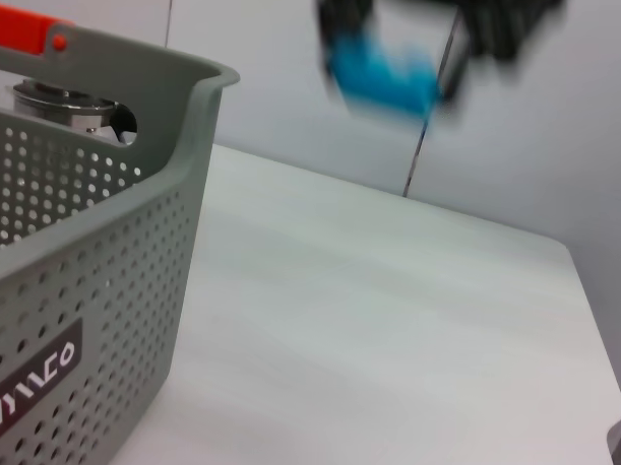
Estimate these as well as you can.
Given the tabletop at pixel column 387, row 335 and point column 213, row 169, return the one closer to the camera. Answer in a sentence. Depth-wise, of the tabletop at pixel column 387, row 335 and point column 213, row 169, the nearer is the tabletop at pixel column 387, row 335.
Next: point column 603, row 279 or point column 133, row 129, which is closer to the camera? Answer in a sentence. When point column 603, row 279 and point column 133, row 129 are compared by distance to the camera, the closer is point column 133, row 129.
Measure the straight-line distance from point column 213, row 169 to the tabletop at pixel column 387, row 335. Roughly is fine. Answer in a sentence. The distance separating point column 213, row 169 and the tabletop at pixel column 387, row 335 is roughly 39 centimeters.
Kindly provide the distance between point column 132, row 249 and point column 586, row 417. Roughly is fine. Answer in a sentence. A straight line from point column 132, row 249 to point column 586, row 417 would be 36 centimeters long.
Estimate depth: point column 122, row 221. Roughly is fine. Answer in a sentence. Point column 122, row 221 lies at roughly 24 centimeters from the camera.
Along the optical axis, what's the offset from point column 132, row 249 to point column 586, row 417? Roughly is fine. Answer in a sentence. From the camera, point column 586, row 417 is more distant than point column 132, row 249 by 20 centimeters.
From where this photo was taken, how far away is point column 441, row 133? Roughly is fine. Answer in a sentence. From where the picture was taken, point column 441, row 133 is about 83 centimeters away.
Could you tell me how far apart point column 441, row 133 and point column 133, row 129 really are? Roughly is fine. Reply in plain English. Straight-line distance, point column 441, row 133 to point column 133, row 129: 44 centimeters.
